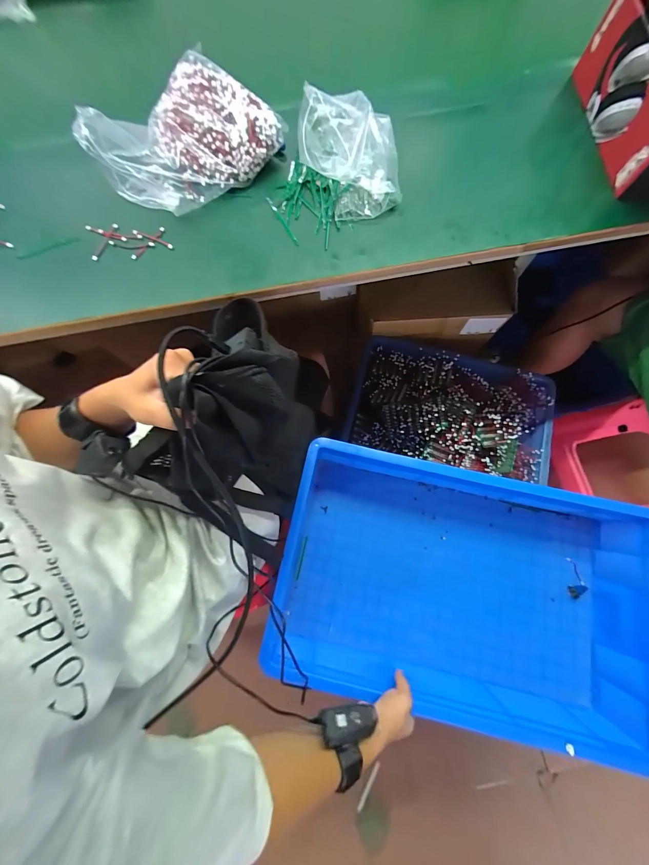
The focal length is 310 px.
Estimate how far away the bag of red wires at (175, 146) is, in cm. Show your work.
Opposite edges: (111, 185), (268, 105)
Actual size ≈ 22.6 cm
Size in pixels = √((268 − 111)² + (185 − 105)²) = 176 px
Distance from the camera = focal length × actual size ÷ size in pixels = 310 × 22.6 ÷ 176 = 39.8 cm
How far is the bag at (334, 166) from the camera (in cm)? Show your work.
Opposite edges: (326, 93), (326, 249)
Actual size ≈ 20.2 cm
Size in pixels = 249 − 93 = 156 px
Distance from the camera = focal length × actual size ÷ size in pixels = 310 × 20.2 ÷ 156 = 40.1 cm
